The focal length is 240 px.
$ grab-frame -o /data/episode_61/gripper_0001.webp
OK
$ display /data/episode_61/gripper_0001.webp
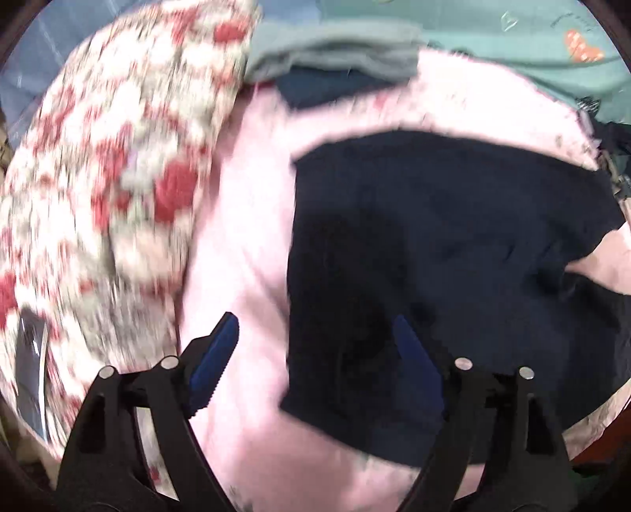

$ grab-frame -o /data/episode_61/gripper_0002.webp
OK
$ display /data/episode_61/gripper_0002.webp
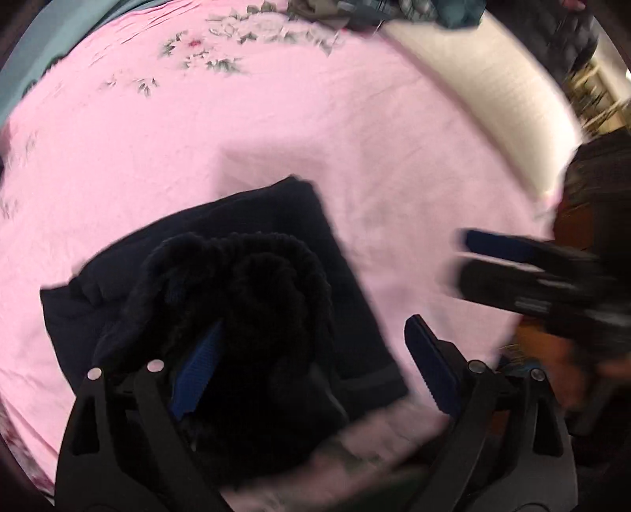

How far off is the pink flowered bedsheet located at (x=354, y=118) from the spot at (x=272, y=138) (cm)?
In the real scene, the spot at (x=272, y=138) and the pink flowered bedsheet located at (x=354, y=118) are separated by 12.1 cm, point to point.
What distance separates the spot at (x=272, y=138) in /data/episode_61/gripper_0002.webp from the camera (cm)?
The spot at (x=272, y=138) in /data/episode_61/gripper_0002.webp has a depth from the camera of 26.3 cm.
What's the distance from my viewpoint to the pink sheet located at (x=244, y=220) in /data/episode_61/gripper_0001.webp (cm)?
By my estimate, the pink sheet located at (x=244, y=220) in /data/episode_61/gripper_0001.webp is 28.7 cm from the camera.
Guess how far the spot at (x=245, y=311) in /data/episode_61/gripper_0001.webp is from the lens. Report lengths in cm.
The spot at (x=245, y=311) in /data/episode_61/gripper_0001.webp is at a depth of 24.4 cm.
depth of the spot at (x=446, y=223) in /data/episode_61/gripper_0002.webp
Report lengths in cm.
The spot at (x=446, y=223) in /data/episode_61/gripper_0002.webp appears at a camera distance of 28.5 cm.
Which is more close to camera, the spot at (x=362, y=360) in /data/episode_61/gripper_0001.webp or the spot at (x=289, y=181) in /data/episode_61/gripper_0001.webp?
Between the spot at (x=289, y=181) in /data/episode_61/gripper_0001.webp and the spot at (x=362, y=360) in /data/episode_61/gripper_0001.webp, the nearer to the camera turns out to be the spot at (x=362, y=360) in /data/episode_61/gripper_0001.webp.
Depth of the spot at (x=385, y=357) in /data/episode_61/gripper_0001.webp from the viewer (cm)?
The image puts the spot at (x=385, y=357) in /data/episode_61/gripper_0001.webp at a depth of 20.6 cm.
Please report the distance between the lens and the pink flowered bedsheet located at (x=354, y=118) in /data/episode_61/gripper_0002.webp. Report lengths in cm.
Along the camera's viewing axis, the pink flowered bedsheet located at (x=354, y=118) in /data/episode_61/gripper_0002.webp is 29.7 cm out.
